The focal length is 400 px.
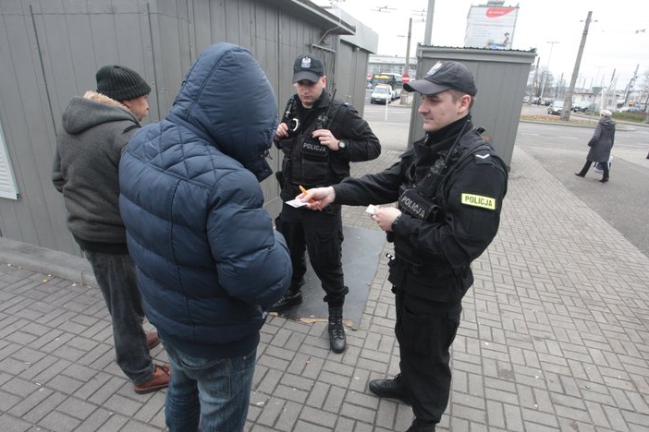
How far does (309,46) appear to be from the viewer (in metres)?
6.09

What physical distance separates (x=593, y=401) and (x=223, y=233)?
2.93 metres

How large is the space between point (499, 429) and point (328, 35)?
6.27 m

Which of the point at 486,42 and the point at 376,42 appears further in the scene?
the point at 486,42

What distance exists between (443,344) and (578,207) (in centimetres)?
704

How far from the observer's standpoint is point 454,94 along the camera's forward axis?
192 cm

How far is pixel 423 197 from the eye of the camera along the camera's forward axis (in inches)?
77.0

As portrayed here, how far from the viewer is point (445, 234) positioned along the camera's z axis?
1786mm

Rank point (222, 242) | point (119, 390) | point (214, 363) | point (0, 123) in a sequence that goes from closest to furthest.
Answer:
point (222, 242), point (214, 363), point (119, 390), point (0, 123)

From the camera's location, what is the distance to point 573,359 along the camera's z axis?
317 cm

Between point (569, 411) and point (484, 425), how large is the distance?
0.66 m

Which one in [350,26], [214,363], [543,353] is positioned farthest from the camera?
[350,26]

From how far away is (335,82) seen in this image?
7649mm

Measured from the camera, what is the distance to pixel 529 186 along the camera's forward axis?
9078 millimetres

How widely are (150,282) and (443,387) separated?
1626mm

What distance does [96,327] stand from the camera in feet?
10.9

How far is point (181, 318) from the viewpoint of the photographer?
61.5 inches

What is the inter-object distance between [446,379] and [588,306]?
9.05ft

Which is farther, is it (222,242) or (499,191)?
(499,191)

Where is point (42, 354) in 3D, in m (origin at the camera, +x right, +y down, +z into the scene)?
(-2.06, 1.03, 2.99)

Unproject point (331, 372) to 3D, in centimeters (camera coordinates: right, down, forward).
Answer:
(5, 115, 290)

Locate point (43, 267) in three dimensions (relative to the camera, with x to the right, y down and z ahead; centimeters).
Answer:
(-277, 51, 404)

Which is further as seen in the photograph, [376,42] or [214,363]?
[376,42]
